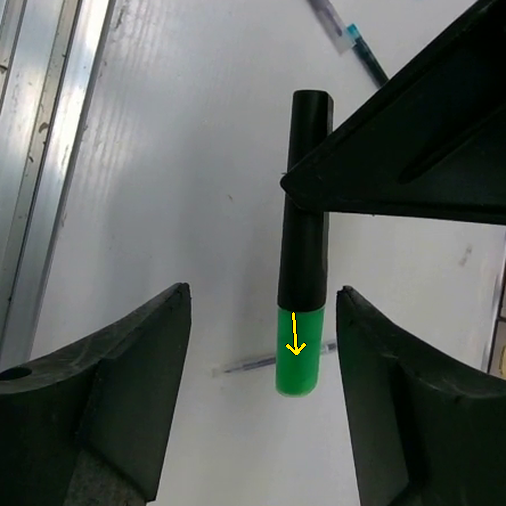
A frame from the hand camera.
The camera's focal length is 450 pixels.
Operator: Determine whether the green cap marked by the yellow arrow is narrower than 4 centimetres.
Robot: yes
